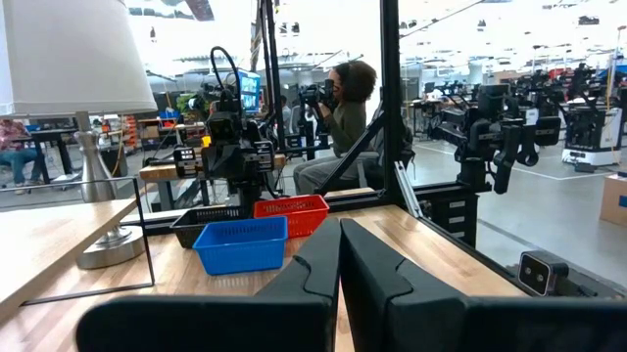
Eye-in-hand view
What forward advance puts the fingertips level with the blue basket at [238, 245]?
approximately 356 mm

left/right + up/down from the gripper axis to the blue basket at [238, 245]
138 mm to the left; 226 mm down

